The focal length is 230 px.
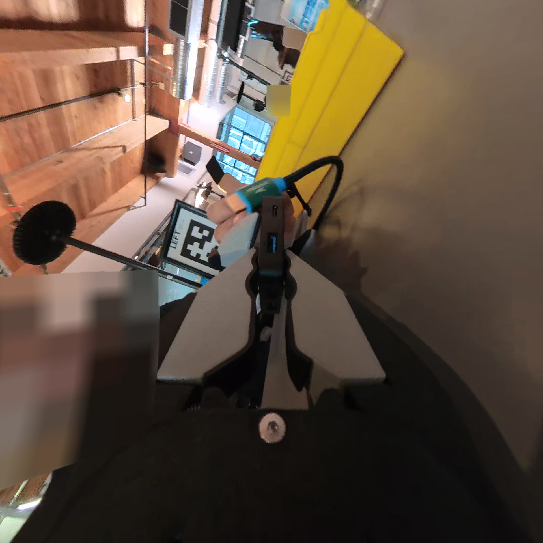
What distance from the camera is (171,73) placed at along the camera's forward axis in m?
4.147

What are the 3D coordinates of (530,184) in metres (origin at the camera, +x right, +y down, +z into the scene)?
(0.100, -0.034, 0.088)

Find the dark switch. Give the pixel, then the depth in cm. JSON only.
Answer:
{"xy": [271, 235], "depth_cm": 12.8}

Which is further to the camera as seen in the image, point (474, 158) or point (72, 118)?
point (72, 118)

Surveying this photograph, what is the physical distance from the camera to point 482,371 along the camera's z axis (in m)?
0.080

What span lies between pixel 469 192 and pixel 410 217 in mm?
35

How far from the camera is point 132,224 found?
4434 millimetres

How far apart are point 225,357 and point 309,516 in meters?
0.040

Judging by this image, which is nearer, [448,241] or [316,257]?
[448,241]

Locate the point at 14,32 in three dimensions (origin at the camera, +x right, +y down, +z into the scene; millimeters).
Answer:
(-2328, -2167, 2062)

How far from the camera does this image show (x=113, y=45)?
2832mm

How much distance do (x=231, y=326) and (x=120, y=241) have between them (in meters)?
4.891

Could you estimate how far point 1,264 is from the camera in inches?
77.06

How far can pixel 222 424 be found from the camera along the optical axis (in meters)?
0.050

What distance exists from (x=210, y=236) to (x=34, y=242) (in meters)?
1.208

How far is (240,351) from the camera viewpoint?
0.071m

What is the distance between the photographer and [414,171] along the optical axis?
6.26 inches

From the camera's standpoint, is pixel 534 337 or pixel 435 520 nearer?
pixel 435 520
